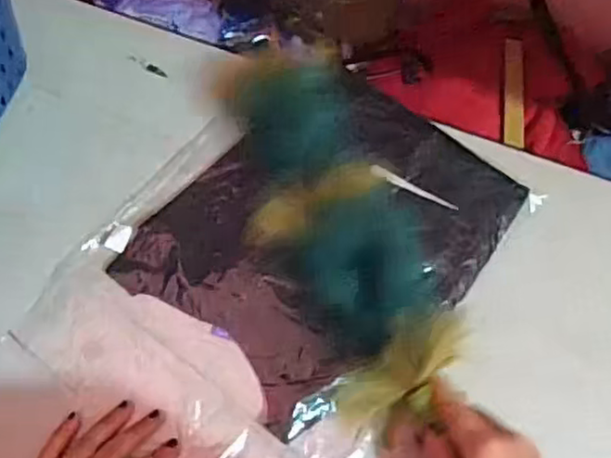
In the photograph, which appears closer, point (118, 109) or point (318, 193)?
point (318, 193)

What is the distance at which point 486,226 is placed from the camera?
0.557 m

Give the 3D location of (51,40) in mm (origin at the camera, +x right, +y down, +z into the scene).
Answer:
(-225, -167, 571)

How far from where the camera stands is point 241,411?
1.663 ft

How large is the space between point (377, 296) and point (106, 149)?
282 millimetres

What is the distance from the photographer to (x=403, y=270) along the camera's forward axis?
1.749 ft

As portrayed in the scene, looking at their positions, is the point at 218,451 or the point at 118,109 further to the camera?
the point at 118,109

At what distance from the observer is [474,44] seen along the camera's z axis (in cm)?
107.8

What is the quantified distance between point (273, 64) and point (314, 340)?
0.248 meters

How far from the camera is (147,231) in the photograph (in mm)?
543

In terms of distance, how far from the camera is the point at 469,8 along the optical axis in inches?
43.83

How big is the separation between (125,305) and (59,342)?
0.059 meters

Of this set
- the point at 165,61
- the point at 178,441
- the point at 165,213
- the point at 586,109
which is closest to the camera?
the point at 178,441

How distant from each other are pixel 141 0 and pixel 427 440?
2.840 ft

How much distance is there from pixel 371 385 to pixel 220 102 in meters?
0.286

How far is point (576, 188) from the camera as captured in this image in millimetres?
568

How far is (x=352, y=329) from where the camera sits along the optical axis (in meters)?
0.511

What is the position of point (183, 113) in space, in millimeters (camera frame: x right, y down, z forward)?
(-115, -108, 611)

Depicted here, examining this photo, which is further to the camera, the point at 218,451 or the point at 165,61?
the point at 165,61

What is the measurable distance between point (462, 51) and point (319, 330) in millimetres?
713

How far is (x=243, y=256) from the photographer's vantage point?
20.82 inches

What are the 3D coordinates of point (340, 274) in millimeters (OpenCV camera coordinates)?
(27, 36, 517)

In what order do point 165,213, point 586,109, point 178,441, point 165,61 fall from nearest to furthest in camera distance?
1. point 178,441
2. point 165,213
3. point 165,61
4. point 586,109
